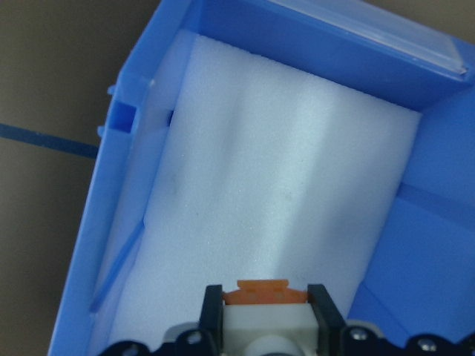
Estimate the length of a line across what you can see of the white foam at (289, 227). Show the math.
Real size: about 18.9 cm
Edges: (153, 188), (371, 251)
Size in the image = sqrt((371 - 153)^2 + (251 - 188)^2) = 227 px
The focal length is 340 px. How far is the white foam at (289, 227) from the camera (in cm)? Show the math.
Distance = focal length * real size / size in the image = 340 * 18.9 / 227 = 28.3 cm
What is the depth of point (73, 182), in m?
0.256
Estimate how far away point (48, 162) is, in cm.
25.2
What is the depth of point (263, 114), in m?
0.265
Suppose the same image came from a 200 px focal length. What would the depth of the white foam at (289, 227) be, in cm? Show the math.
Distance = focal length * real size / size in the image = 200 * 18.9 / 227 = 16.7 cm
